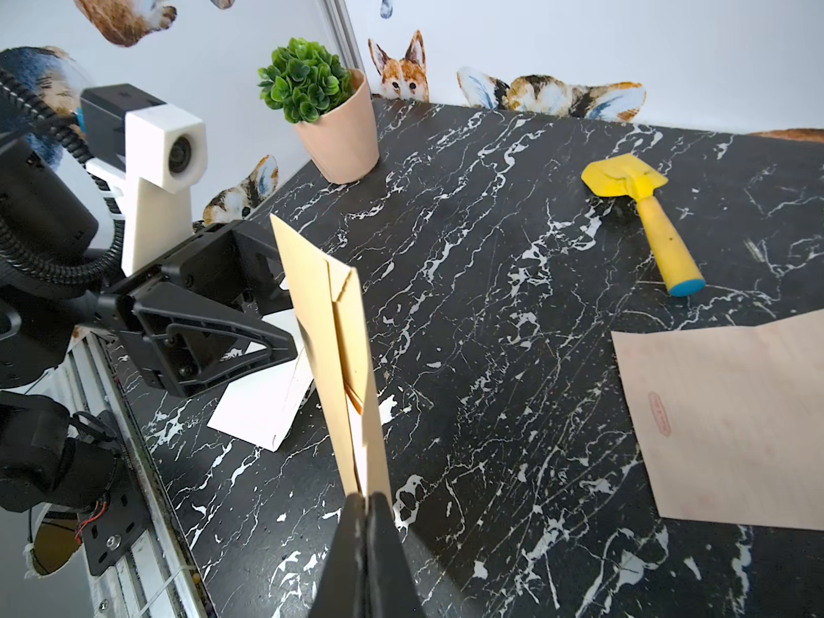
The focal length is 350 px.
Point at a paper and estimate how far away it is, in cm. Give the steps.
Pixel: (752, 406)
Opposite edges: (746, 327), (772, 525)
Size in the image = √((772 − 746)² + (525 − 327)²) = 200 px
Physical size ≈ 14.0 cm
Depth = focal length × physical size / size in the image = 350 × 14.0 / 200 = 24.5 cm
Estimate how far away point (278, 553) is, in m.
0.32
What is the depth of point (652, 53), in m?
0.42
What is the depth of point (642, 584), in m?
0.23
